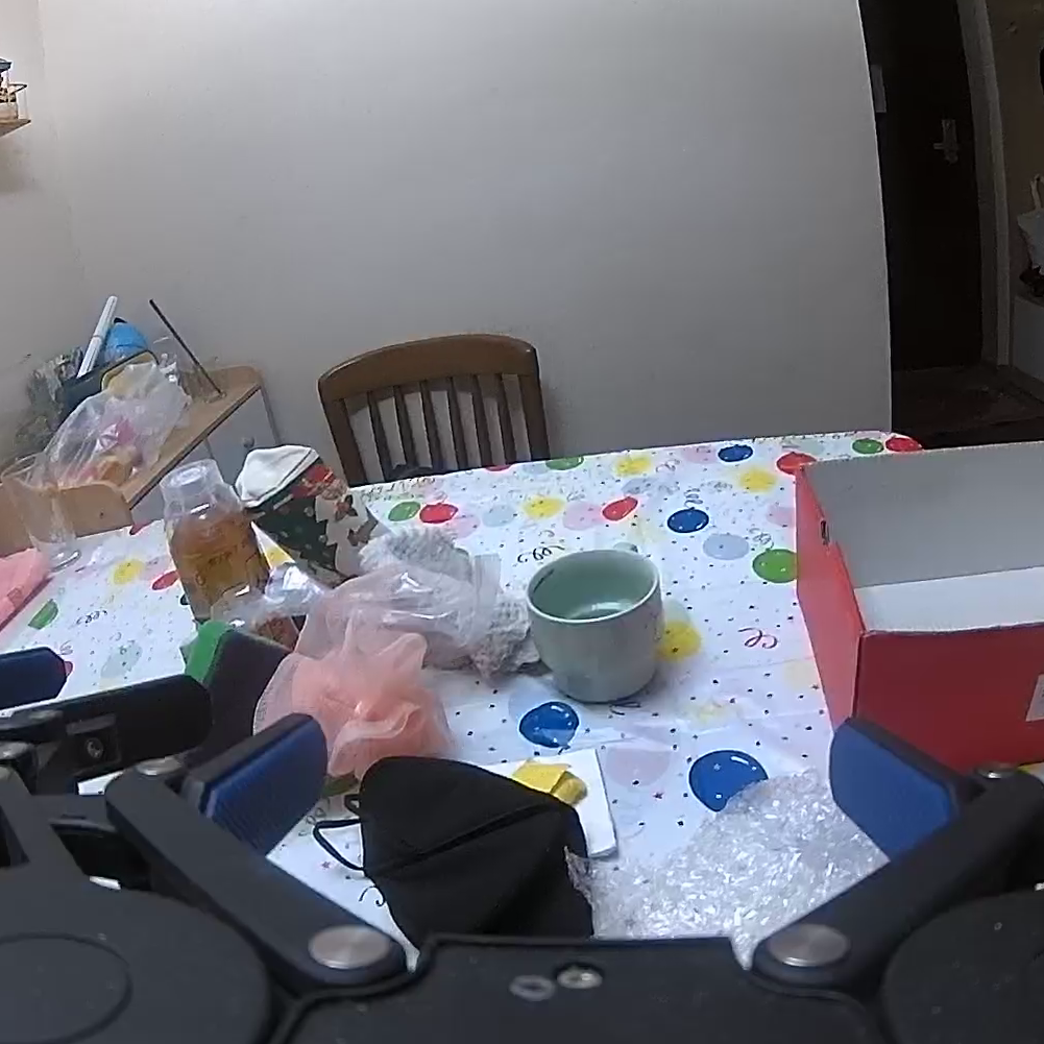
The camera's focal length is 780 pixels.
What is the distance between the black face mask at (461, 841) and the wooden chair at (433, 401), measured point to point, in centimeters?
121.9
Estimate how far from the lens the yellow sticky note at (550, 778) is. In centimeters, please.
42.9
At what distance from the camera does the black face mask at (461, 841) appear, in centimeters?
39.3
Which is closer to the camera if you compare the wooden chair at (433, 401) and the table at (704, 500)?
table
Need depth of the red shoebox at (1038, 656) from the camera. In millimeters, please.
343
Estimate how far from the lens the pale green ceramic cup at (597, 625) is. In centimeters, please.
46.4
